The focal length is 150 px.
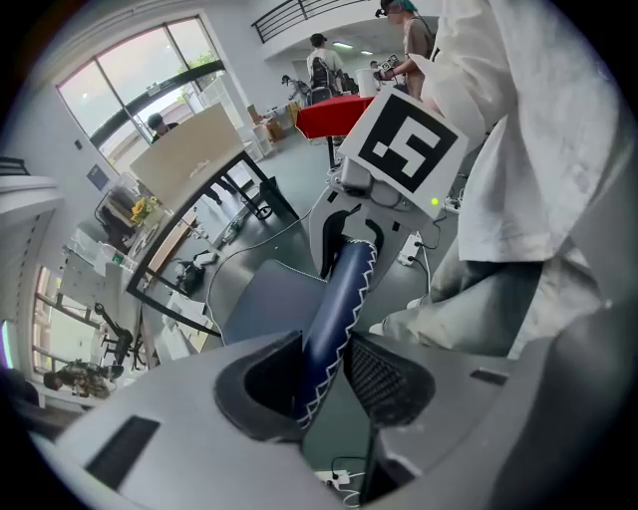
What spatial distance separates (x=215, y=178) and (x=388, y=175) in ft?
3.135

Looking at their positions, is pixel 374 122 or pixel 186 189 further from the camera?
pixel 186 189

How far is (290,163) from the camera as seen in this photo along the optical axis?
2.137m

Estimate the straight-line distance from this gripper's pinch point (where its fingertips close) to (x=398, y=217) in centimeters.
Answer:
11.1

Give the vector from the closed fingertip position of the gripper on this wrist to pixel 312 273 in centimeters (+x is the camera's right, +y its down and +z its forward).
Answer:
(-7.1, 7.8, 95.1)

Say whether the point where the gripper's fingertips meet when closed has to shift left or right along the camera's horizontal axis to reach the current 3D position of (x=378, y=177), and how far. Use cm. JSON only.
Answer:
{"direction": "right", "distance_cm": 3.3}

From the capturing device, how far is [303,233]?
1270 mm

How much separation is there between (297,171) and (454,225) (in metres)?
1.923

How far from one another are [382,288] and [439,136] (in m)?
0.941

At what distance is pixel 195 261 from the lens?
1.418 meters

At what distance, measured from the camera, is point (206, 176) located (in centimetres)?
65.4

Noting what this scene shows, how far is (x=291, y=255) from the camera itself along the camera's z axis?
1.184 metres

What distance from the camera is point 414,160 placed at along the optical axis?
80mm

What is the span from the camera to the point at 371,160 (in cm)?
9.4

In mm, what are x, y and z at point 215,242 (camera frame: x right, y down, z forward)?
(-1173, -140, 1470)

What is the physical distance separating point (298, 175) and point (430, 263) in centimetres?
179.9

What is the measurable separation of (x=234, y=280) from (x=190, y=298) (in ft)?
2.061

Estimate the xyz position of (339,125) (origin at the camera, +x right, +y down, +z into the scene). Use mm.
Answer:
(171, -1233, 1154)

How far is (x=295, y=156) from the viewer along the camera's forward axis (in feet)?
7.407

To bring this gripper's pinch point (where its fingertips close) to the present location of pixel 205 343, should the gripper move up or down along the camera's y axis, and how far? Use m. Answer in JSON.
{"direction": "down", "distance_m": 0.674}

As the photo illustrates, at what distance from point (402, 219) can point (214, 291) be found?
5.117 ft

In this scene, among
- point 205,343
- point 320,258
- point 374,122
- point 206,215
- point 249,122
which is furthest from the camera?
point 249,122

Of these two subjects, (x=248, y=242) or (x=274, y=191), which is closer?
(x=274, y=191)

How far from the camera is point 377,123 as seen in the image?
7.7 centimetres

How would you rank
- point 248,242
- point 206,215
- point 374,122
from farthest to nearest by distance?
point 206,215
point 248,242
point 374,122

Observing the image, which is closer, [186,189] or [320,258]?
[320,258]

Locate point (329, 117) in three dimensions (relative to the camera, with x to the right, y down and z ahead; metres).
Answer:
(0.075, -1.286, 1.104)
